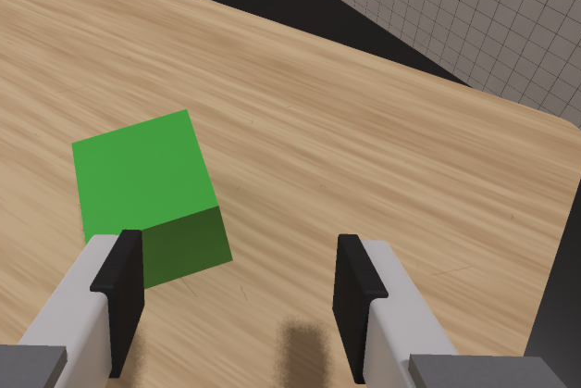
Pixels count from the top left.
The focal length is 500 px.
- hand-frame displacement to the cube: left: 32 millimetres; up: 8 millimetres; forward: 41 millimetres
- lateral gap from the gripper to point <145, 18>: left: 60 millimetres
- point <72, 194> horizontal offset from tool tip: left: 82 millimetres
